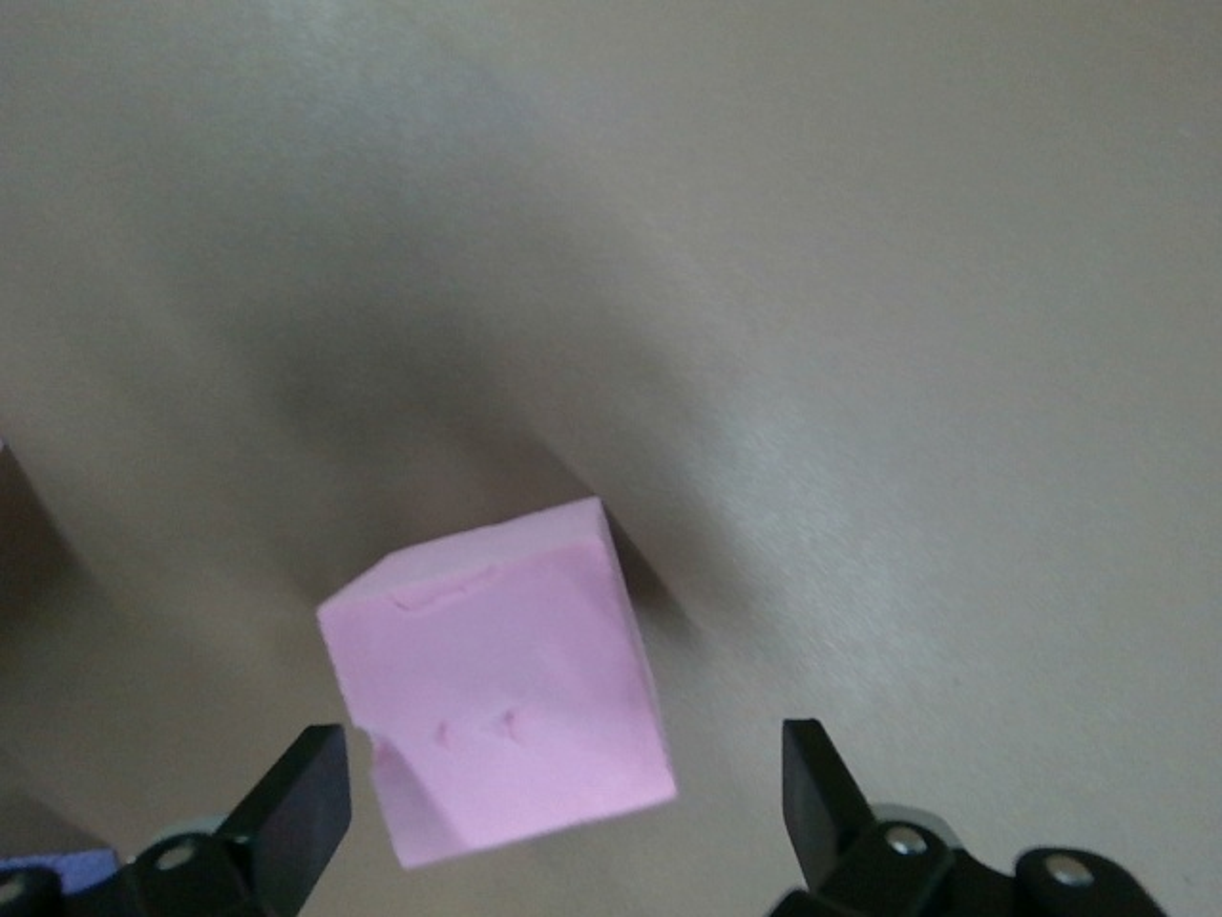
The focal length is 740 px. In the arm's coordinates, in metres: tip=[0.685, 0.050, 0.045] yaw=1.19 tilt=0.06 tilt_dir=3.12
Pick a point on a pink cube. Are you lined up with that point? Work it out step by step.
Pink cube: at (508, 698)
Going straight down, the gripper lands at: (566, 730)
Error right in the image: about -0.011 m
Error up in the image: about 0.013 m
Image right, in the arm's axes = (cos(yaw), sin(yaw)) = (cos(1.19), sin(1.19)) = (0.372, 0.928)
Image up, in the arm's axes = (-sin(yaw), cos(yaw)) = (-0.928, 0.372)
Move = error right * image right + error up * image up = -0.011 * (0.372, 0.928) + 0.013 * (-0.928, 0.372) = (-0.016, -0.005) m
Goal = tip + move = (0.685, 0.050) + (-0.016, -0.005) = (0.669, 0.045) m
Length of the move = sqrt((-0.016)^2 + (-0.005)^2) = 0.017 m
Lined up (within 0.02 m)? 0.017 < 0.02, so yes
